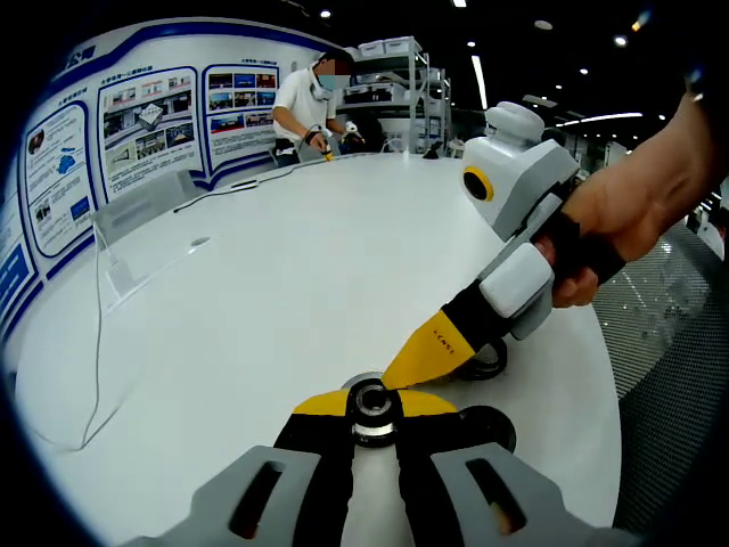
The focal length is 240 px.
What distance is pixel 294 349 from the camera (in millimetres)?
174

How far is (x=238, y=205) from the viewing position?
53.7cm

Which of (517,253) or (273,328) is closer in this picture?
(517,253)

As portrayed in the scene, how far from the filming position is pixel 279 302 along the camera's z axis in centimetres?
22.0

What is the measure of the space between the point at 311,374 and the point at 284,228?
0.28m

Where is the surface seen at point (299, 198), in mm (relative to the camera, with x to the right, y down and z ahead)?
(-169, -190, 528)

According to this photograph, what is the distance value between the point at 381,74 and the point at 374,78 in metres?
0.14

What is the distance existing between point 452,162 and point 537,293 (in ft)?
4.12

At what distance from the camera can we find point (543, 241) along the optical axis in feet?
0.32

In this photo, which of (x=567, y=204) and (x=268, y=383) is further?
(x=268, y=383)

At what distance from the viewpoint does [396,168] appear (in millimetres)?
860

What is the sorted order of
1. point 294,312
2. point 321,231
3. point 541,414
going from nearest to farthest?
point 541,414 < point 294,312 < point 321,231

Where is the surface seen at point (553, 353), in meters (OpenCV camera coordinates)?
(0.152, 0.062, 0.152)

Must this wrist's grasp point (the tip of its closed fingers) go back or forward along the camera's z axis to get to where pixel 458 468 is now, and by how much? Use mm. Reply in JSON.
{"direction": "back", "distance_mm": 67}

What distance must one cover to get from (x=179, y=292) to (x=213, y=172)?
213.8cm

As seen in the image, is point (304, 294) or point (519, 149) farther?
point (304, 294)

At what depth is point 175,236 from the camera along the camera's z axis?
406 millimetres

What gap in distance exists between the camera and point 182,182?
1313mm

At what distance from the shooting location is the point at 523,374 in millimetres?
143

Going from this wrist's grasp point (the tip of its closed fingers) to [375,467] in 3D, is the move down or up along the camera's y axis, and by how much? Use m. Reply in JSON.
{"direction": "down", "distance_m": 0.043}

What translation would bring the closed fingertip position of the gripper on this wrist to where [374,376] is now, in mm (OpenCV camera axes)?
(-2, -3, 14)

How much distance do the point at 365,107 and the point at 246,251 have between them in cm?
240.0

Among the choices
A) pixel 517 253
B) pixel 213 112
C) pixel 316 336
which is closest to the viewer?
pixel 517 253

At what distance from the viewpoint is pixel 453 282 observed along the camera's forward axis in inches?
9.46

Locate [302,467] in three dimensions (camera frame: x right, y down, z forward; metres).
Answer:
(-0.019, 0.053, 0.050)

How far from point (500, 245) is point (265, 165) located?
259.3 centimetres

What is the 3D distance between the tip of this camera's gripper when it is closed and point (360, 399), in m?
0.01
